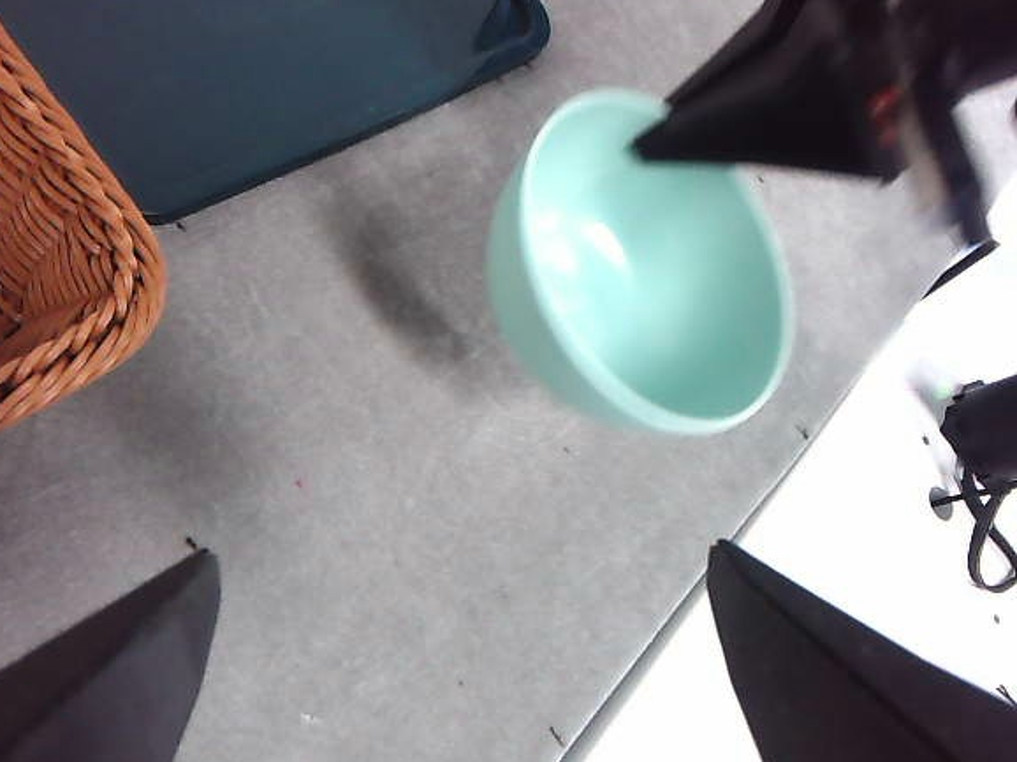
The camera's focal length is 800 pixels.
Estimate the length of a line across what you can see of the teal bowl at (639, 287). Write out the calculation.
True size: about 12.1 cm
Edge pixels: (519, 166), (767, 396)
Apparent size = sqrt((767 - 519)^2 + (396 - 166)^2) = 338 px
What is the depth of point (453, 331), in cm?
35.4
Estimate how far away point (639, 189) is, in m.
0.329
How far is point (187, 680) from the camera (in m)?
0.110
